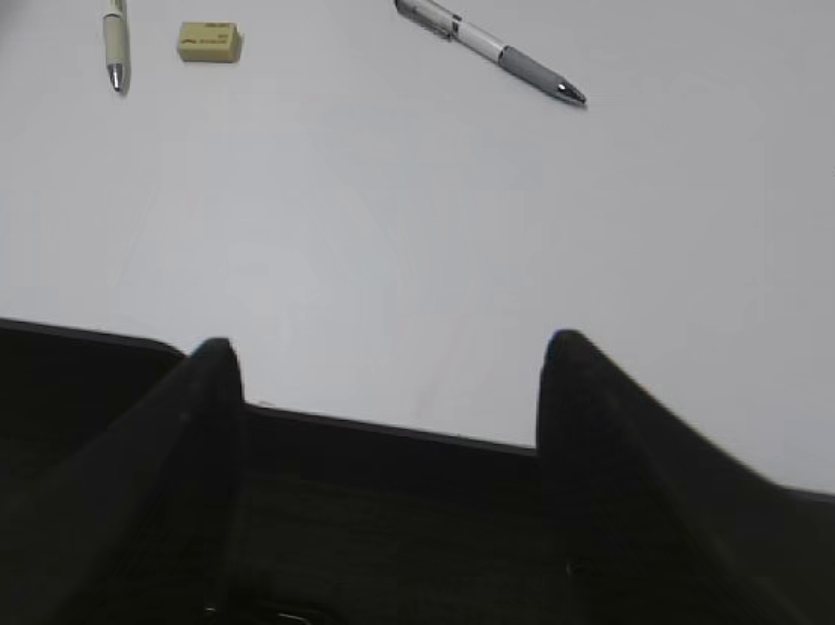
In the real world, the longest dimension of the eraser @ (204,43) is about 0.035 m.
